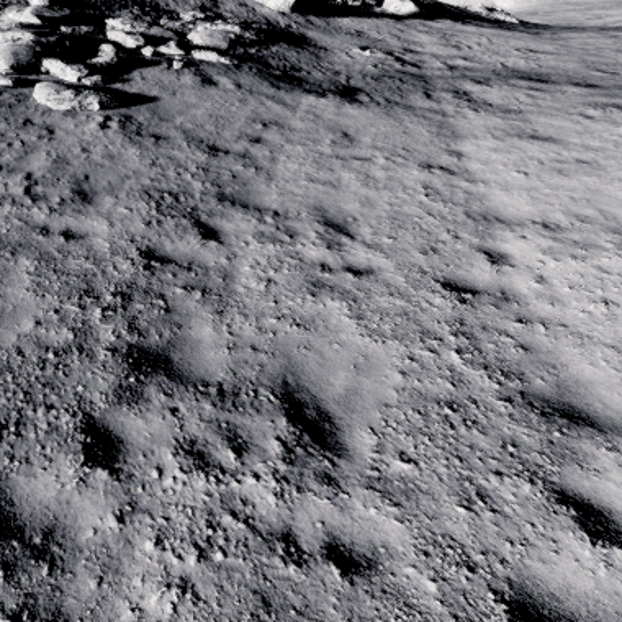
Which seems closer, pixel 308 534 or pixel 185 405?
pixel 308 534

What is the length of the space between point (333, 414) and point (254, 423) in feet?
2.52

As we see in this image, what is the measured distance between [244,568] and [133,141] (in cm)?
904

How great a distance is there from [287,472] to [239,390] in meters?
1.11

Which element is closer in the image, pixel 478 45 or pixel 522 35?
pixel 478 45

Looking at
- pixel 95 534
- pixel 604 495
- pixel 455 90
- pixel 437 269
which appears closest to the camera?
pixel 95 534

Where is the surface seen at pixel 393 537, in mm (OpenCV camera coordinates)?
(621, 1761, 4106)

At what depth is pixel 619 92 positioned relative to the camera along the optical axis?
14.4 m

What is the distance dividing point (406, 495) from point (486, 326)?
2709mm

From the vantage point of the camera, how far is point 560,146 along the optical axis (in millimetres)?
11101

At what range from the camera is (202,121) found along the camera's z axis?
1172 centimetres

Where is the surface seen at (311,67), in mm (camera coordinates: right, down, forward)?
(-59, -7689, 16874)

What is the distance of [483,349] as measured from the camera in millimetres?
6061

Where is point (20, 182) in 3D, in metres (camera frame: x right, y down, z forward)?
(-4.95, -2.18, 8.47)

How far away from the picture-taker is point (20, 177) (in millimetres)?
8602

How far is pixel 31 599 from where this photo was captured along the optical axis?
3432 mm

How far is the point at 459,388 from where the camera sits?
552cm

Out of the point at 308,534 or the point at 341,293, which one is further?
the point at 341,293

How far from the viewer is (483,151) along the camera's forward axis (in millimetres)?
11135

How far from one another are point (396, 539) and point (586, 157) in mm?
9092

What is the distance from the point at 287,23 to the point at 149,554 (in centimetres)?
2234

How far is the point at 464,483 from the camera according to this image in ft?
15.0

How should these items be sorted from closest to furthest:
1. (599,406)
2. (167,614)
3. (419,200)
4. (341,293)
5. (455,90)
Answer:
(167,614), (599,406), (341,293), (419,200), (455,90)
